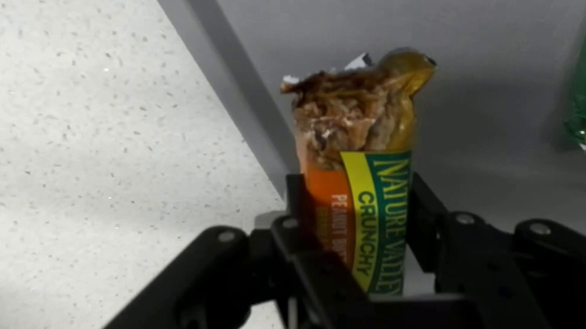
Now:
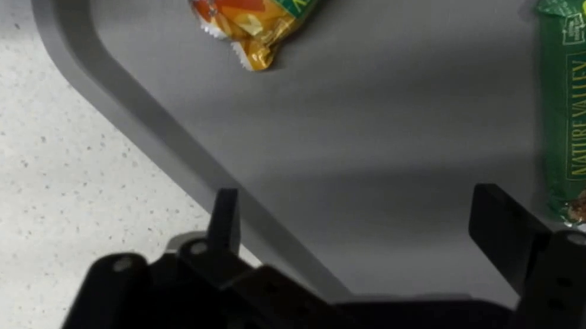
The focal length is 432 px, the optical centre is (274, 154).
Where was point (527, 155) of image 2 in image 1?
[559, 64]
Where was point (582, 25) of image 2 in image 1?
out of view
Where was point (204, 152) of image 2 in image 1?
out of view
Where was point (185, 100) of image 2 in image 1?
out of view
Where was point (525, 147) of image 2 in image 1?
[559, 54]
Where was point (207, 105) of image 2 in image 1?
out of view
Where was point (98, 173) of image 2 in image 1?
out of view
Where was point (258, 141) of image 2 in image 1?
out of view
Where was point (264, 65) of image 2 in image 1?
out of view
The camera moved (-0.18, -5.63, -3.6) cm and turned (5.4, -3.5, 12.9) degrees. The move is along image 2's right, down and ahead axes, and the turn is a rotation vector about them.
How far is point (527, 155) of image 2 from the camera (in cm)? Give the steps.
In image 1: (559, 64)
Lens distortion: small
Corrected for the turn = (559, 64) rotated by (-5.4, 3.5, -12.9) degrees = (568, 38)
Parallax in y = 38 - 155 = -117 px
Pixels from centre = 38 - 154 = -116 px
Depth = (focal length × move down - pixels from centre × move ahead) / parallax = (432 × (-5.63) - (-116) × (-3.6)) / (-117) = (-2432.16 - 417.6) / (-117) = -2849.76 / (-117) = 24.4 cm
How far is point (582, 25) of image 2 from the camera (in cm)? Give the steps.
In image 1: out of view, so can't triangulate
Estimated depth ≈ 19.3 cm
